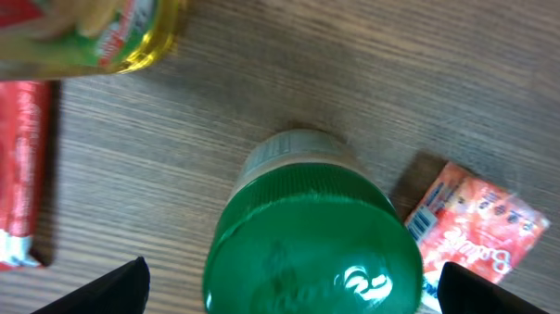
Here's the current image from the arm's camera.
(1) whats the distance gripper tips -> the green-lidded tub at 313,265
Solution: 20 mm
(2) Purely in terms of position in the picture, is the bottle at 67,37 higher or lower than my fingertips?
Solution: higher
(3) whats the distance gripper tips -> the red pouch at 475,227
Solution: 105 mm
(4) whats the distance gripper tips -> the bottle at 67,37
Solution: 94 mm
